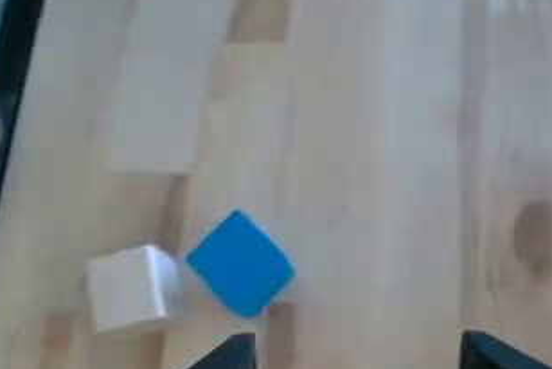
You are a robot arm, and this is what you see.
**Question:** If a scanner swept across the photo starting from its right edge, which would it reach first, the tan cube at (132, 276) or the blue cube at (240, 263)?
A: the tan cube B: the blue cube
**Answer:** B

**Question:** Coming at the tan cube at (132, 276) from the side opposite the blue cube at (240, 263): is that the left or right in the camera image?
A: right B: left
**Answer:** B

